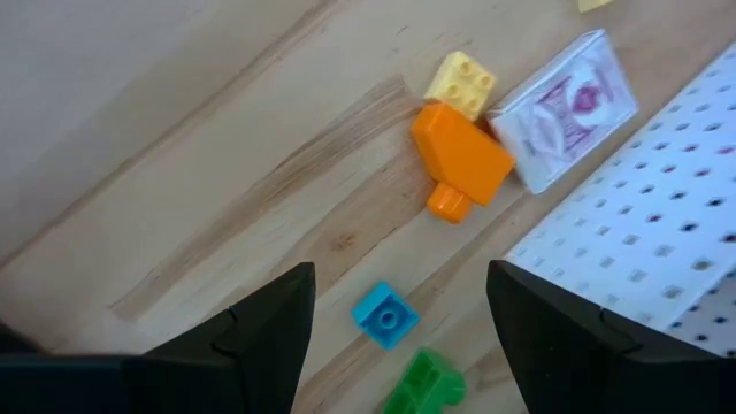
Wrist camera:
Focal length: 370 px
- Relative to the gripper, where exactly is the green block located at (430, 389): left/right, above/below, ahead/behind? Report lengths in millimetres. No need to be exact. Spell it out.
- Thirty-one millimetres to the right, one hundred fifty-one millimetres down, one hundred five millimetres forward
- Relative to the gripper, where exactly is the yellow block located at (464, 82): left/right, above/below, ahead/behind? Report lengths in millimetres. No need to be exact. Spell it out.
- Forty-seven millimetres to the right, fifty-one millimetres up, one hundred forty-six millimetres forward
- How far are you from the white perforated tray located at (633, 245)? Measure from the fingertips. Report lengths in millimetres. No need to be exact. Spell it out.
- One hundred seventy-five millimetres
